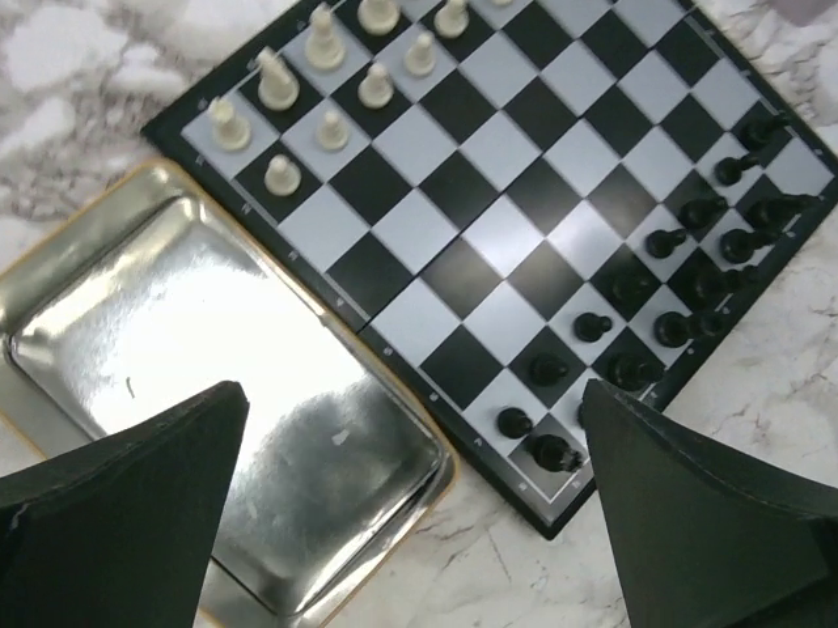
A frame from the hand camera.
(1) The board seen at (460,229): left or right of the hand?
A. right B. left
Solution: A. right
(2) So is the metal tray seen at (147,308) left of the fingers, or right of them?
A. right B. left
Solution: B. left
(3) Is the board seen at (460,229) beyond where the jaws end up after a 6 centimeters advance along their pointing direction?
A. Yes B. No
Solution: A. Yes
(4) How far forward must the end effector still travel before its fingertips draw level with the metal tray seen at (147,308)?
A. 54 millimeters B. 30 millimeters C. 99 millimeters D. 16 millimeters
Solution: C. 99 millimeters
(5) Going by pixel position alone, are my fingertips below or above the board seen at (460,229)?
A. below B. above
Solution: A. below
